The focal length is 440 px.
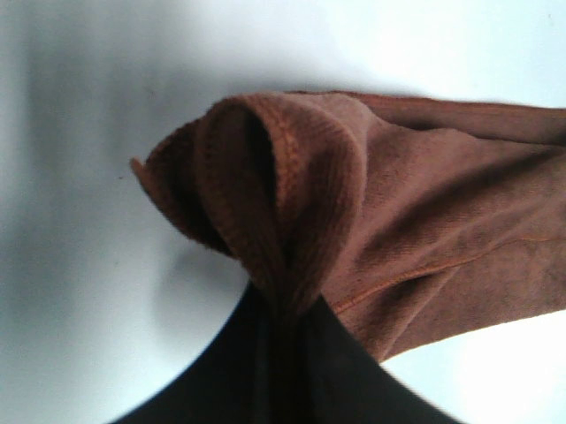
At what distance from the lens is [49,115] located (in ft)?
0.44

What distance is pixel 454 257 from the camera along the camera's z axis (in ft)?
0.72

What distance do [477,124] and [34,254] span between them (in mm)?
205

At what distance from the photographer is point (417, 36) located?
196 mm

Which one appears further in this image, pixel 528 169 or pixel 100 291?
pixel 528 169

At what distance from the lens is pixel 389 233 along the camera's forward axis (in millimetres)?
200

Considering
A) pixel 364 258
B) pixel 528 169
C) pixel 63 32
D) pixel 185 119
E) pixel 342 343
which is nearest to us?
pixel 342 343

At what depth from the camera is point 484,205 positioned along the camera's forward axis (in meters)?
0.21

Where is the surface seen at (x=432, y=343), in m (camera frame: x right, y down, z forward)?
(0.083, 0.083, 0.241)

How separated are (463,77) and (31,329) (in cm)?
21.3

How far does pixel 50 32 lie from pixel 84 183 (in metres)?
0.05

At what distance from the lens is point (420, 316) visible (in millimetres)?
227

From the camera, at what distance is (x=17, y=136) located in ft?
0.43

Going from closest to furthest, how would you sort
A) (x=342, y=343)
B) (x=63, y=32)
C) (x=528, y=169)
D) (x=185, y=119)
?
(x=342, y=343) → (x=63, y=32) → (x=185, y=119) → (x=528, y=169)

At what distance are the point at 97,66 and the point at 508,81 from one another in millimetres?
203

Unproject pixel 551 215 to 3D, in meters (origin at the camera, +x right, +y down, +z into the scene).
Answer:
(0.151, 0.012, 0.246)

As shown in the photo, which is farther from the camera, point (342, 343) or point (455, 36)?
point (455, 36)

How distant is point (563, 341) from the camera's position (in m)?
0.33

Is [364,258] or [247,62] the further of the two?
[364,258]

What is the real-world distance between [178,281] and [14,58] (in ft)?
0.30

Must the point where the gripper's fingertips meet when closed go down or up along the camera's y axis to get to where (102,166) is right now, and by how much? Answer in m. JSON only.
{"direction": "up", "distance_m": 0.040}

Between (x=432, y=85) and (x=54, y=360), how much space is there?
0.19 meters

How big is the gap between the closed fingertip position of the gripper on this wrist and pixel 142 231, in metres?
0.07

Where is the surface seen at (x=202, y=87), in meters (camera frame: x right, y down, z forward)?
(-0.028, -0.037, 0.155)

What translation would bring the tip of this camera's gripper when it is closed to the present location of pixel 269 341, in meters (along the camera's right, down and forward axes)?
(-0.002, -0.003, -0.035)

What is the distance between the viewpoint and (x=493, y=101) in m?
0.23

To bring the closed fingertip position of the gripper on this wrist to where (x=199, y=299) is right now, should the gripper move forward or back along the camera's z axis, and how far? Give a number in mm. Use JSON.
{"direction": "forward", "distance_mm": 55}
